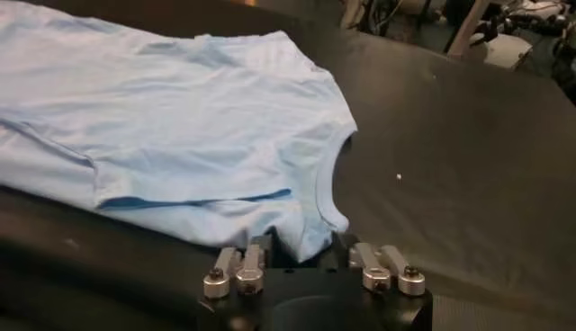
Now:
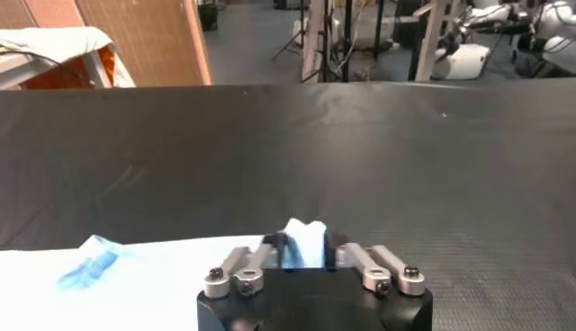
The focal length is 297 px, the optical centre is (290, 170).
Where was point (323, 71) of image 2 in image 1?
[362, 26]
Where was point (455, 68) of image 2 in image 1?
[492, 58]
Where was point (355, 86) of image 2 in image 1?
[379, 40]
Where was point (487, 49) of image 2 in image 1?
[529, 47]
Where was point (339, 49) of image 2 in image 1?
[384, 7]
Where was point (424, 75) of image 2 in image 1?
[454, 53]
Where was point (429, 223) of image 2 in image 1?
[391, 130]
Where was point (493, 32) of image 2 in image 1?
[528, 29]
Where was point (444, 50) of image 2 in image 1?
[482, 35]
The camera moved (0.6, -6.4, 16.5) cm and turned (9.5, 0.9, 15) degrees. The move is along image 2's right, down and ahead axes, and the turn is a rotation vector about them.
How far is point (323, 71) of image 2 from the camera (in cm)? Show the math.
Same point in image 1: (362, 26)
Lens distortion: small
Without the rotation = (362, 26) rotated by (-9.5, -0.9, -15) degrees = (322, 71)
Disparity in x = 322 − 323 = -1 px, too small to triangulate
Depth by eye ≈ 219.2 cm
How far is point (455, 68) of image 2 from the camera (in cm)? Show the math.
Same point in image 1: (492, 58)
Lens distortion: small
Without the rotation = (492, 58) rotated by (-9.5, -0.9, -15) degrees = (447, 68)
Disparity in x = 447 − 455 = -8 px, too small to triangulate
Depth by eye ≈ 245.2 cm
